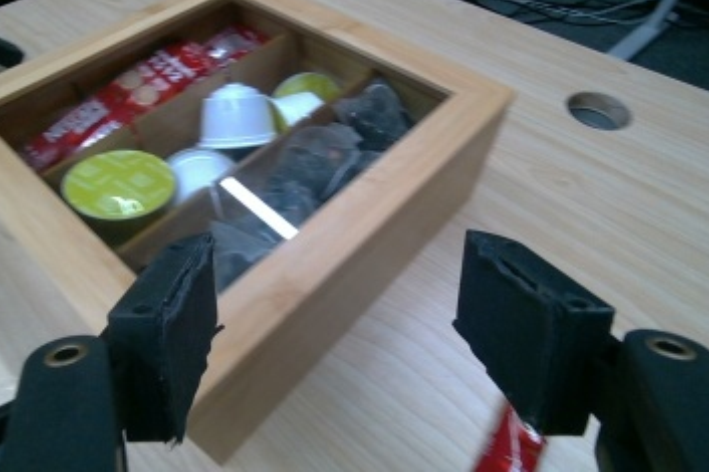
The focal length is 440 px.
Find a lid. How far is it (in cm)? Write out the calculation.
Pixel: (117, 185)
Edges: (63, 185), (173, 185)
Apparent span = 173 - 63 = 110 px
Real span ≈ 5.3 cm
Depth = focal length × real span / apparent span = 440 × 5.3 / 110 = 21.2 cm
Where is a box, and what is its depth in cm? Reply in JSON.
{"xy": [290, 306], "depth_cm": 16.5}
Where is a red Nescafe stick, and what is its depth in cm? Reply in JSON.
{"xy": [515, 448], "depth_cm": 20.0}
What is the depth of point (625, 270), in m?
0.27
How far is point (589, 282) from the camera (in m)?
0.26
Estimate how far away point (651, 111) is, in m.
0.35
